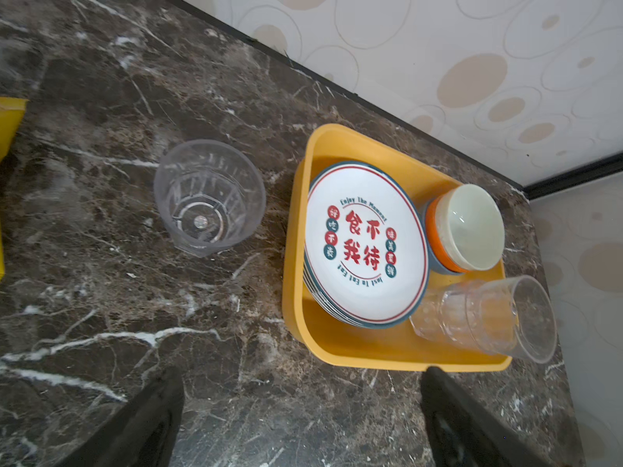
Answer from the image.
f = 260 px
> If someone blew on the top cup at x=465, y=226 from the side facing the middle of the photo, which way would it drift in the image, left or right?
right
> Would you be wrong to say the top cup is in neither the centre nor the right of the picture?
yes
